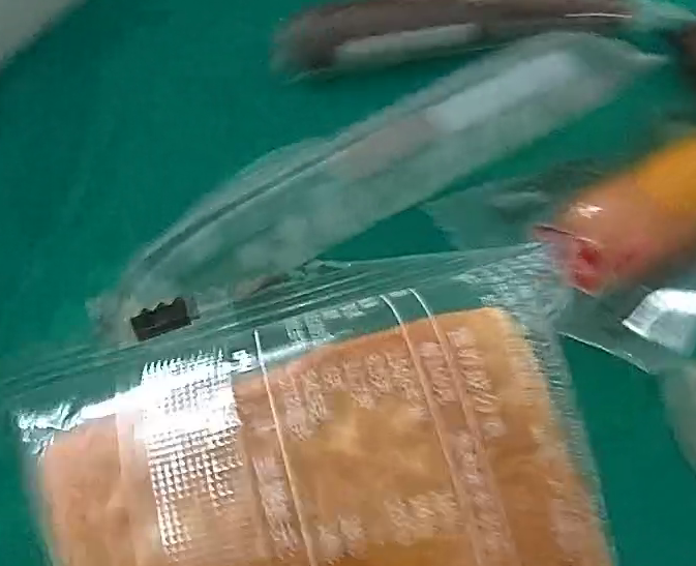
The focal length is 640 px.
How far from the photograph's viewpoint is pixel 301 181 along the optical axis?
0.505 ft

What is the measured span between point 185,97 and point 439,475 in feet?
0.456

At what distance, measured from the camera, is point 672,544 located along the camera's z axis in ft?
0.379

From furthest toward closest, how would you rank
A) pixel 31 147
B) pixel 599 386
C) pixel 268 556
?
pixel 31 147 → pixel 599 386 → pixel 268 556

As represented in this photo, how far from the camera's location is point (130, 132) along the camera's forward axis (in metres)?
0.173

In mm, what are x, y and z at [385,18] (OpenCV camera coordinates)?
(10, -73, 165)

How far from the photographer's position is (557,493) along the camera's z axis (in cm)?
7.7

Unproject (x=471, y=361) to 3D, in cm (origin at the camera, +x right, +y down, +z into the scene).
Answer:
(1.6, 1.0, 8.4)

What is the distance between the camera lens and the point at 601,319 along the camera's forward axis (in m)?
0.137

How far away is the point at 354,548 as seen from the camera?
7.4 centimetres

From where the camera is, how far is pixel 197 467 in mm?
79

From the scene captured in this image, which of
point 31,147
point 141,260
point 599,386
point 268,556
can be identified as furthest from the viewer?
point 31,147

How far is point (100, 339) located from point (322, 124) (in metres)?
0.078

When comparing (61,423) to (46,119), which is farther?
(46,119)

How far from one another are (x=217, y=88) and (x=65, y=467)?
125 millimetres

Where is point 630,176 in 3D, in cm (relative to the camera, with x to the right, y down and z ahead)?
(6.7, -2.8, 14.4)

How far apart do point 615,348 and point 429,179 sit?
5.9cm

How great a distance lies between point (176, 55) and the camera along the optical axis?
7.27 inches

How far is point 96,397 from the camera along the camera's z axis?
8.6 cm

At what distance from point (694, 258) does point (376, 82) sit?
95 mm

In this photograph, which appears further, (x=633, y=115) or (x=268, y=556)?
(x=633, y=115)

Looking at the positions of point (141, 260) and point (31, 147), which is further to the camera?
point (31, 147)

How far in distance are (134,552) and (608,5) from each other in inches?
7.46
